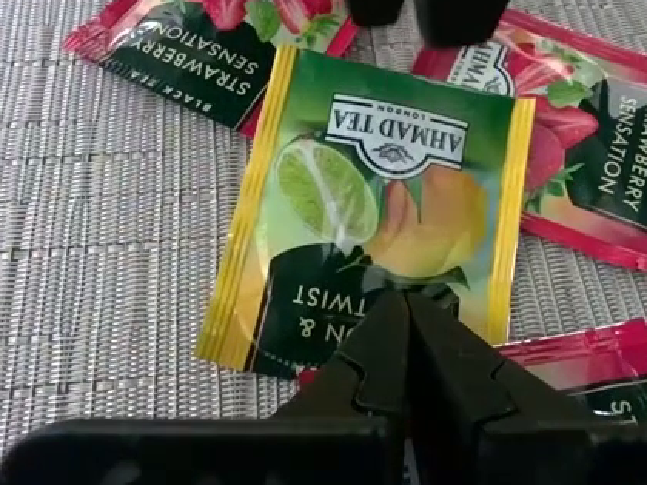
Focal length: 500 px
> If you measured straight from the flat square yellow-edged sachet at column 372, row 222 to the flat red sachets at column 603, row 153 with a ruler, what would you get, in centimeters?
Straight line: 6.2 centimeters.
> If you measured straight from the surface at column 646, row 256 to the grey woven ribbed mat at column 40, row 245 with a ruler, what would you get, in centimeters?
Straight line: 13.8 centimeters.
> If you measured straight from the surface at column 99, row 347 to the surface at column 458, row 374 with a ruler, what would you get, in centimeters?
Straight line: 7.6 centimeters.
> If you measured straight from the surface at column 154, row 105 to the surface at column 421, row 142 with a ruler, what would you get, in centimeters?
Straight line: 6.7 centimeters.
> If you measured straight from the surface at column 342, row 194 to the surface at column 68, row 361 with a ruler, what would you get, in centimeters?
Straight line: 6.7 centimeters.
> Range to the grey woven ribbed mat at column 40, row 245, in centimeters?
It's about 11.6 centimeters away.
